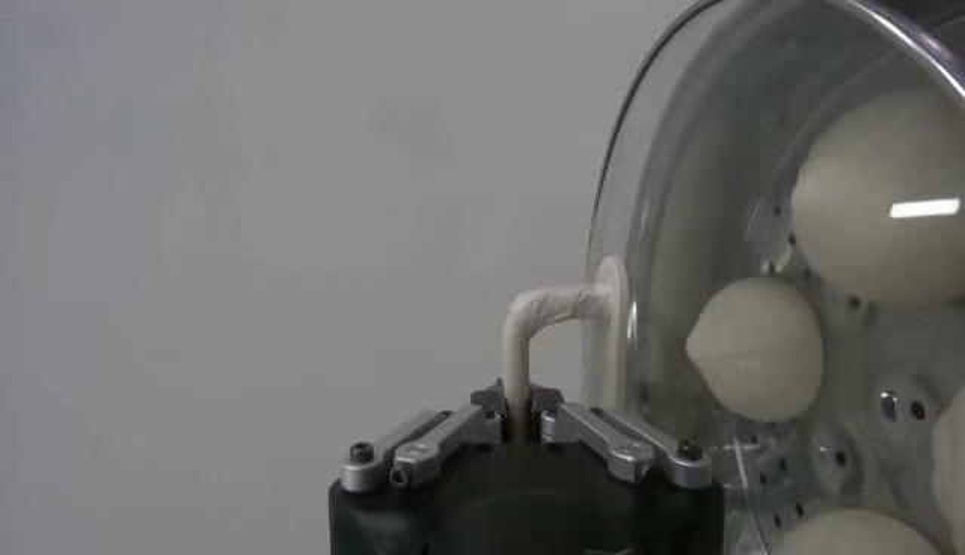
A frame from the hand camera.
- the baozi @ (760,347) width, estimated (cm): 6.4
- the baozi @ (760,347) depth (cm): 25.3
